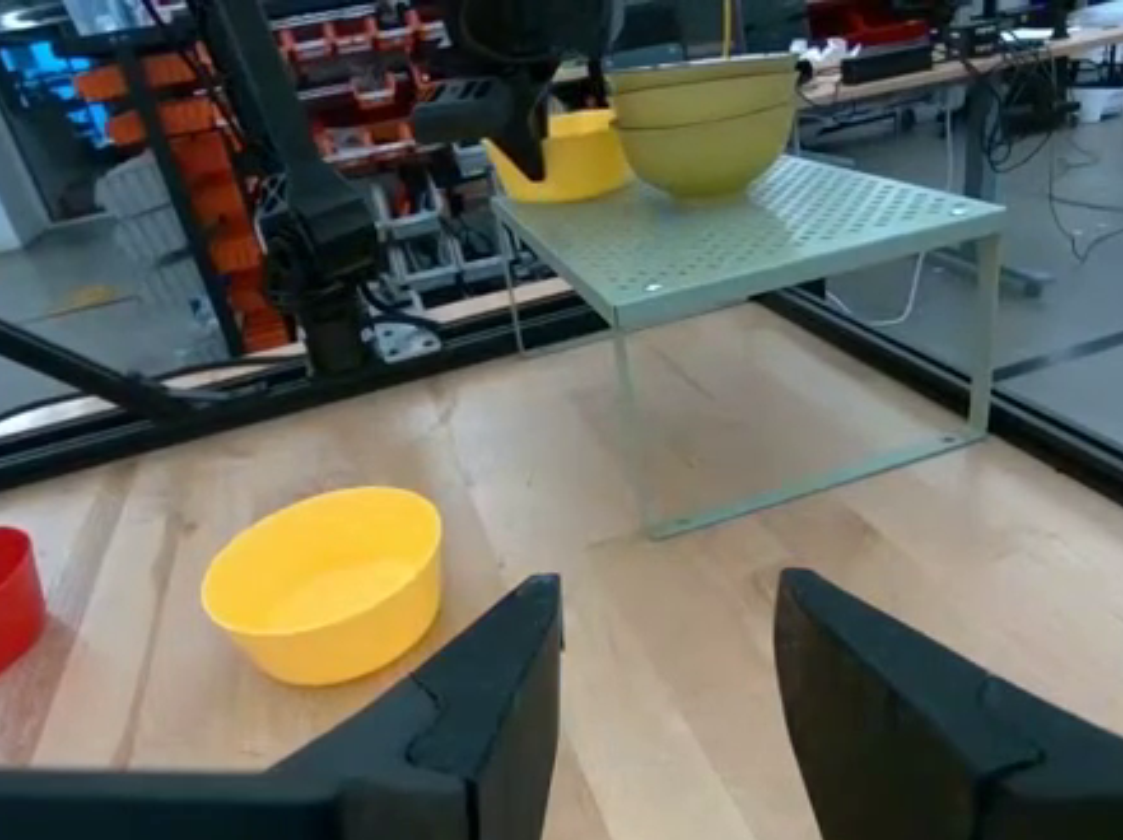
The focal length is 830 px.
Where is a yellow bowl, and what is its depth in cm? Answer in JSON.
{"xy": [319, 594], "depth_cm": 44.6}
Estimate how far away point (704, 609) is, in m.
0.396
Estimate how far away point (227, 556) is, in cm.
42.0
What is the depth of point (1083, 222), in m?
3.288
